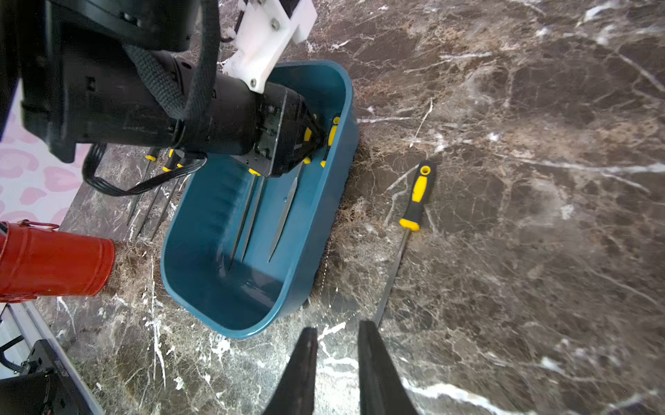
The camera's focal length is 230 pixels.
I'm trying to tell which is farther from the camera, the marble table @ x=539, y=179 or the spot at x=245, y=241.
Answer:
spot at x=245, y=241
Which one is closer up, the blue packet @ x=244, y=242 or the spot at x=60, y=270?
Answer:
Not in this picture.
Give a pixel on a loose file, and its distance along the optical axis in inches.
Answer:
x=417, y=193, 8.1 inches
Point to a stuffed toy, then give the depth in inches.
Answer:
No stuffed toy in this image.
